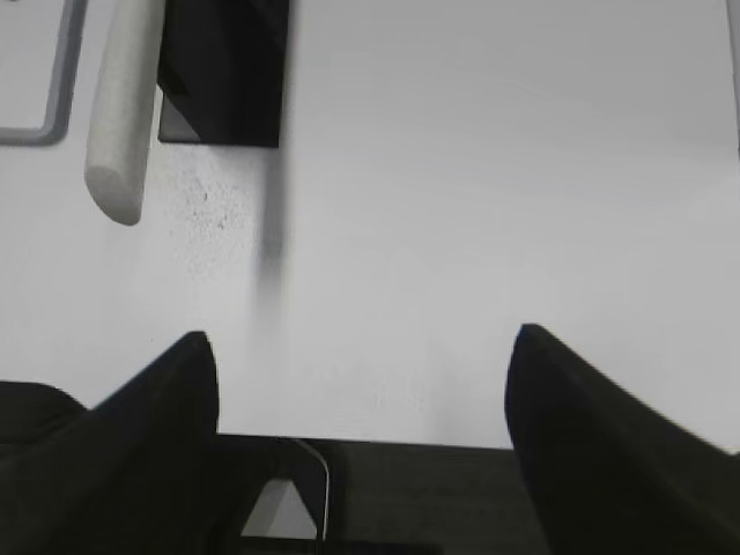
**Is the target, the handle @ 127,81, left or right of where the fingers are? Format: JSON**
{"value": "left"}

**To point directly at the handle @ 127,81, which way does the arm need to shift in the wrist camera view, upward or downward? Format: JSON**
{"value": "up"}

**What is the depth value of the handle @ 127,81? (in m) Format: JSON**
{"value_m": 0.226}

